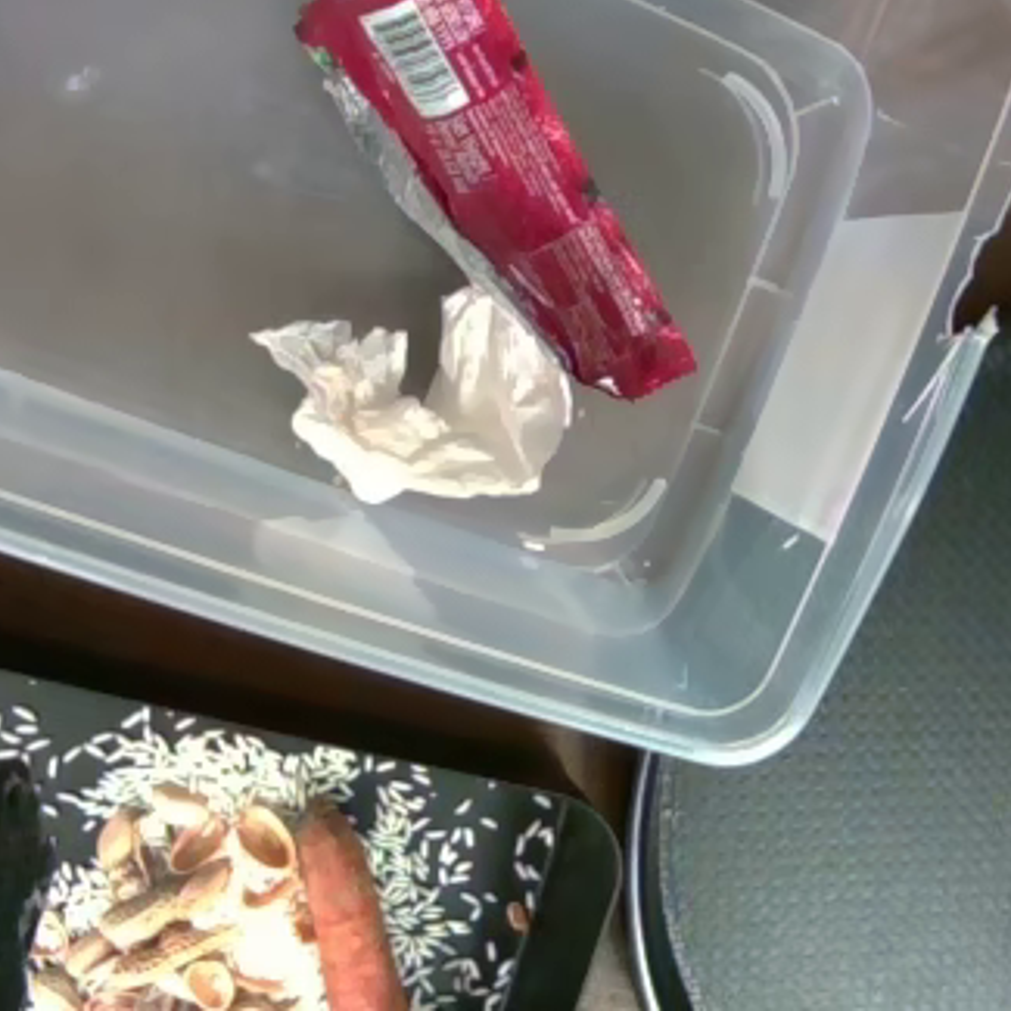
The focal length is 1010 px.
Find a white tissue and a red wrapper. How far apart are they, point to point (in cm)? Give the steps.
White tissue: at (465, 446), depth: about 27.3 cm
Red wrapper: at (409, 32), depth: about 27.0 cm
Gap in the image plane: about 11.2 cm
Depth gap = 27.3 - 27.0 = 0.3 cm
Total distance = sqrt(gap in the image plane^2 + depth gap^2) = sqrt(11.2^2 + 0.3^2) = 11.2 cm
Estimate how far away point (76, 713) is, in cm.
30.1
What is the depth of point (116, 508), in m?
0.257
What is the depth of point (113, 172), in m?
0.283
